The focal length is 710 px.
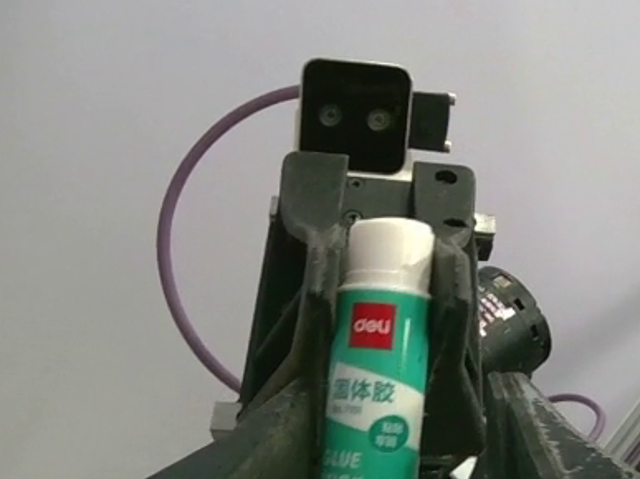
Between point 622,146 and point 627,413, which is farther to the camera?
point 627,413

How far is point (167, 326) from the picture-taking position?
2.473ft

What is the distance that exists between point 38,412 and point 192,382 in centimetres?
14.5

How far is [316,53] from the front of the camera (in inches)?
28.70

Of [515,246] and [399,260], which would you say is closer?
[399,260]

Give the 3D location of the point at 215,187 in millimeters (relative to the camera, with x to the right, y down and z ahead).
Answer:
(-99, -51, 740)

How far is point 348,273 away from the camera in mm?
145

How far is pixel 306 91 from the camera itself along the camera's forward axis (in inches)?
11.06

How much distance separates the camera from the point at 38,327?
29.09 inches

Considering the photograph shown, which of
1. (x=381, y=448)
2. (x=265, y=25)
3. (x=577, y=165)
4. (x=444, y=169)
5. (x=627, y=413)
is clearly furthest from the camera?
(x=627, y=413)

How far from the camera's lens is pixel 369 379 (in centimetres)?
13.3

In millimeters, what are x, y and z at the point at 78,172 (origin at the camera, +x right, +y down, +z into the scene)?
(-222, -62, 723)

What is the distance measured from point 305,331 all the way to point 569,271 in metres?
0.717

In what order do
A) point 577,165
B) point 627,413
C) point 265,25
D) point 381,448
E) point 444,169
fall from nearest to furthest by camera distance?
1. point 381,448
2. point 444,169
3. point 265,25
4. point 577,165
5. point 627,413

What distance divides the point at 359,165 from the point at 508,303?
0.091 m

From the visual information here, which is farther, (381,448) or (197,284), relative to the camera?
(197,284)

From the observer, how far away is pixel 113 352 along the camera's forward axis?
75.0 centimetres

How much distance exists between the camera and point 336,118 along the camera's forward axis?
0.281m

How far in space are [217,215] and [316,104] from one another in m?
0.475

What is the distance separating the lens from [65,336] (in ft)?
2.437

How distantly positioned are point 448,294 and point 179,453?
0.688m

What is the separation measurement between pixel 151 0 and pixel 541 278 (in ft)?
1.622

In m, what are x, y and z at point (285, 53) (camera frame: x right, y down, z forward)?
(-0.030, -0.183, 0.726)
